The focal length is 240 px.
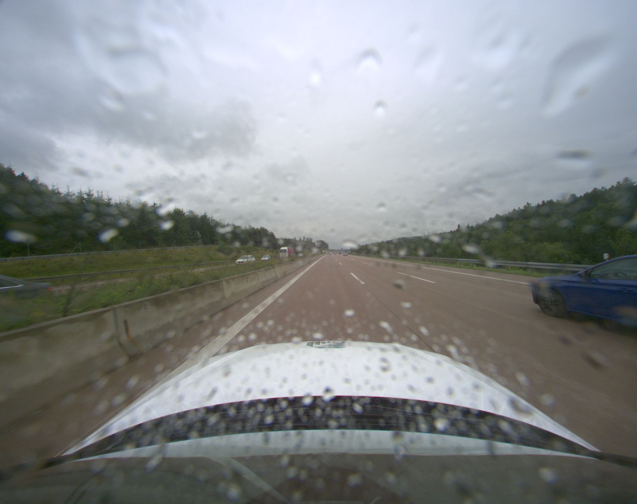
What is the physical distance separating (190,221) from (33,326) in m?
84.1

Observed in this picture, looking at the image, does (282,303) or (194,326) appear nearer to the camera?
(194,326)

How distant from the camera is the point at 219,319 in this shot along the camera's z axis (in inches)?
218

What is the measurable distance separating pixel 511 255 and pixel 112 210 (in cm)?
8214

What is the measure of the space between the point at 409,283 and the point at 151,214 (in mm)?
55322

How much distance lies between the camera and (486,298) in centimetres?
741

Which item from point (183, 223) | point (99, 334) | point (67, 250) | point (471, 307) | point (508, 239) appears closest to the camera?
point (99, 334)

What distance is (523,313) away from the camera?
18.5 feet

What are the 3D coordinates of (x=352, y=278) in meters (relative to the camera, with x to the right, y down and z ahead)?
(1.69, 1.58, 13.62)

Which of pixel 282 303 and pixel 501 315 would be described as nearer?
pixel 501 315

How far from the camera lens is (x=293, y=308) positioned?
6602mm

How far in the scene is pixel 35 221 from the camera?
30074mm

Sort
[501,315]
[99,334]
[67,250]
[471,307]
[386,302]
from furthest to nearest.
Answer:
[67,250] > [386,302] > [471,307] > [501,315] > [99,334]

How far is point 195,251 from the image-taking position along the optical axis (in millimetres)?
52848

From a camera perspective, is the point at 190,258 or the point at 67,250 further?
the point at 190,258

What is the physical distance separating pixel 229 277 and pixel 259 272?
3220 mm

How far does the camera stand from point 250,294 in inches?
346

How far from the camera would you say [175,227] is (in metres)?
62.9

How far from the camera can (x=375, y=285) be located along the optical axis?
10753mm

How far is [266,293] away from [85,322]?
6.10 m

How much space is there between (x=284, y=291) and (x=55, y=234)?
42610 mm

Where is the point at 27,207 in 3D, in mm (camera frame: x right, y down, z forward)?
(-40758, -5803, 32890)

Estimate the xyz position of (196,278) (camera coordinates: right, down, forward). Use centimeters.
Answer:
(-307, 68, 581)
